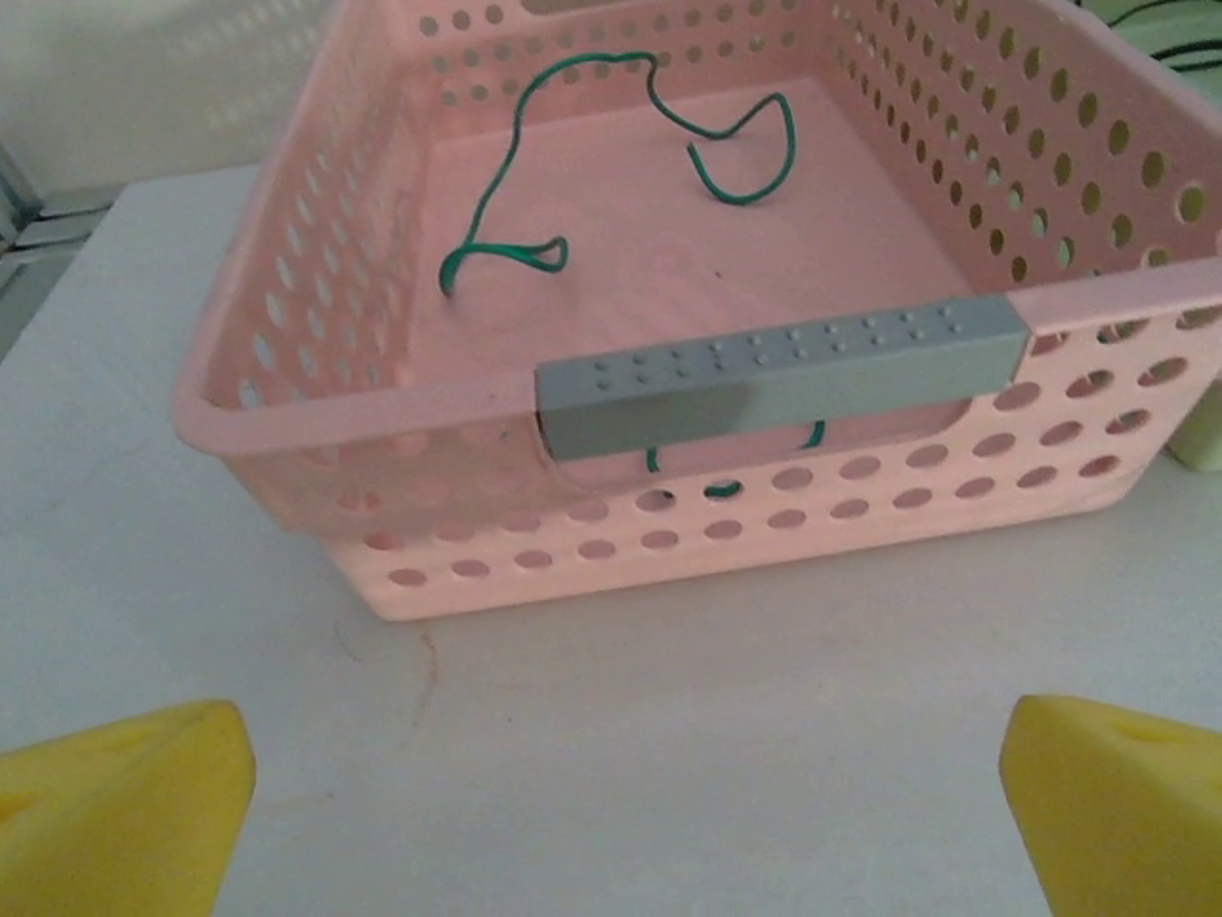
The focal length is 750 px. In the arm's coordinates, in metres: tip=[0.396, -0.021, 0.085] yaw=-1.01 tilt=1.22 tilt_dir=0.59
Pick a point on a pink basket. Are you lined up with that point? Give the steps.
Pink basket: pixel (287, 411)
Spot straight below the gripper: (657, 894)
Offset right in the picture ≈ -0.056 m
Offset up in the picture ≈ 0.053 m
Picture right, in the arm's axes = (cos(yaw), sin(yaw)) = (cos(-1.01), sin(-1.01)) = (0.532, -0.847)
Picture up, in the arm's axes = (-sin(yaw), cos(yaw)) = (0.847, 0.532)
Move = offset right * picture right + offset up * picture up = -0.056 * (0.532, -0.847) + 0.053 * (0.847, 0.532) = (0.015, 0.076) m
New position = tip + move = (0.396, -0.021) + (0.015, 0.076) = (0.411, 0.055) m
Distance to move = sqrt(0.015^2 + 0.076^2) = 0.077 m
Lined up (within 0.02 m)? 0.077 >= 0.02, so no
